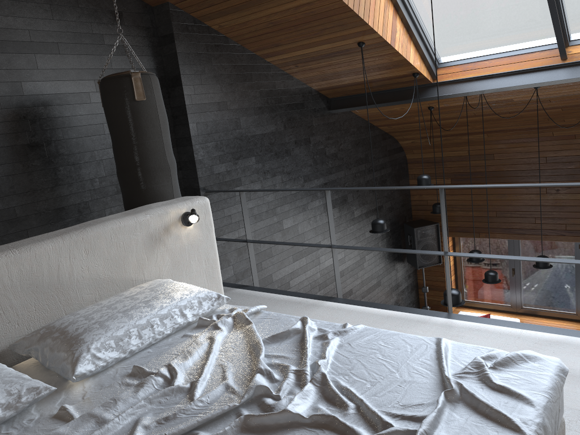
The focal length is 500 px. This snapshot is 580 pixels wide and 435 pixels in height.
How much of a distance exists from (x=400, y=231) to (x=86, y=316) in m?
6.68

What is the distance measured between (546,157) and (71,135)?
6.25m

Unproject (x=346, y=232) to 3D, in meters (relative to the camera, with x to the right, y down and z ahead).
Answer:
(0.78, 0.22, 6.90)

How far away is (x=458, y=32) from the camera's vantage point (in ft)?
17.1

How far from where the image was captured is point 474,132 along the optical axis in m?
7.31

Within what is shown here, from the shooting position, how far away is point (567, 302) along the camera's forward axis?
787 centimetres

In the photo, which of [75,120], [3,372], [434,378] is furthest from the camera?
[75,120]

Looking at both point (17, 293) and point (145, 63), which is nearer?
point (17, 293)

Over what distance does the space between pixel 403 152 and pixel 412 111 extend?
1.65 meters

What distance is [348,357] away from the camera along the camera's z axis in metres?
1.83

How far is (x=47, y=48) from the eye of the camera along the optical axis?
3768mm

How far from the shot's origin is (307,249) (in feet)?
20.2

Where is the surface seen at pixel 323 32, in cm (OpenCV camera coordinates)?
(31, -173, 472)

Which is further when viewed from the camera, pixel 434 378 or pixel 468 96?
pixel 468 96

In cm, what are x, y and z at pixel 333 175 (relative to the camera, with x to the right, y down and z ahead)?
(57, -53, 660)

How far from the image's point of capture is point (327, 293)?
21.4 feet

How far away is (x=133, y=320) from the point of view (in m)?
2.12

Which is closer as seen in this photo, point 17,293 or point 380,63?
point 17,293

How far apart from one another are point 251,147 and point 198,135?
0.75 metres

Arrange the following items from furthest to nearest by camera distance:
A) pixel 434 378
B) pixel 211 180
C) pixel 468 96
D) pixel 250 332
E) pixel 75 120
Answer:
1. pixel 468 96
2. pixel 211 180
3. pixel 75 120
4. pixel 250 332
5. pixel 434 378

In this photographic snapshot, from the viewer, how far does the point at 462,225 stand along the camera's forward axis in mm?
8112

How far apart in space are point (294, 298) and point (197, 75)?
89.3 inches

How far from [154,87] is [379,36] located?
2.26 metres
